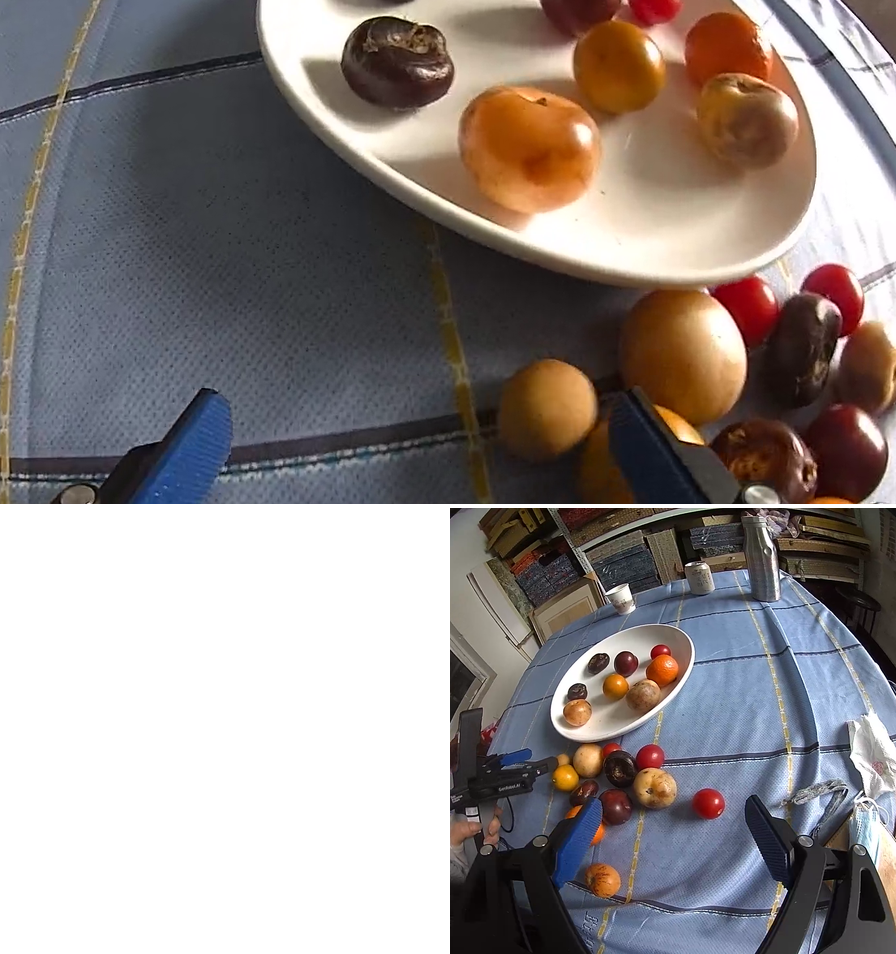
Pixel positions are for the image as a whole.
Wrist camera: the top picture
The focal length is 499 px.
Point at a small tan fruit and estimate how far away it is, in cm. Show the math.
Location: (545, 408)
Endpoints: (503, 446), (585, 374)
Apparent size = √((585 - 503)² + (446 - 374)²) = 109 px
Real size ≈ 2.9 cm
Distance from the camera = focal length × real size / apparent size = 499 × 2.9 / 109 = 13.3 cm
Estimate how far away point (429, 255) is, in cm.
16.3
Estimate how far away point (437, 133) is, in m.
0.174
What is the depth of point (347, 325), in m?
0.150
